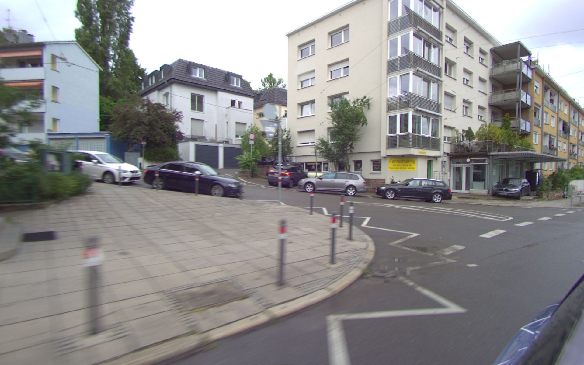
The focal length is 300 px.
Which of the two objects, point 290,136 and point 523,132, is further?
point 523,132

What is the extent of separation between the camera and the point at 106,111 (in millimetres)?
35285

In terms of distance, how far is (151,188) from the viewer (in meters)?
13.0

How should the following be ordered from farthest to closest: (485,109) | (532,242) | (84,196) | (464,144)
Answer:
(485,109) > (464,144) > (84,196) > (532,242)

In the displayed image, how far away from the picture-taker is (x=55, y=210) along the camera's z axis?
8164 mm

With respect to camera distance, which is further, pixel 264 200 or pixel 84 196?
pixel 264 200

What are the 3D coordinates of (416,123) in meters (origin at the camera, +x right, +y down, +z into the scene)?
(9.44, -3.90, 22.12)

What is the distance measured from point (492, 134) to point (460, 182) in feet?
18.1

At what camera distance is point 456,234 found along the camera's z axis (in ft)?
25.8

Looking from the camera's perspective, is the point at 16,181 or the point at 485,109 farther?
the point at 485,109

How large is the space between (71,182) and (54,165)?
0.70m

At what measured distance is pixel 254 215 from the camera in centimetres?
878

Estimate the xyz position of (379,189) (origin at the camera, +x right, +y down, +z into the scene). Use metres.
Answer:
(5.75, 0.60, 18.98)

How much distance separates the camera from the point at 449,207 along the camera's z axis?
13.9 meters

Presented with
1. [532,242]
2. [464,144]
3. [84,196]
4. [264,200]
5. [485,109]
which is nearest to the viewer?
[532,242]

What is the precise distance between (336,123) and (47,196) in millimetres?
19205

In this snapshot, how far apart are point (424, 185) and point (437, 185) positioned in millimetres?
878

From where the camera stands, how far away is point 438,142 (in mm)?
24296

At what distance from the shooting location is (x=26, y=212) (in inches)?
312

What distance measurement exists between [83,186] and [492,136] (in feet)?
88.0

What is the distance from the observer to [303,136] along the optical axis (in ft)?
98.1

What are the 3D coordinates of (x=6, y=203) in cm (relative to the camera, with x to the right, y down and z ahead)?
(-752, 63, 806)

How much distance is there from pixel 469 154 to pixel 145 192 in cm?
2489
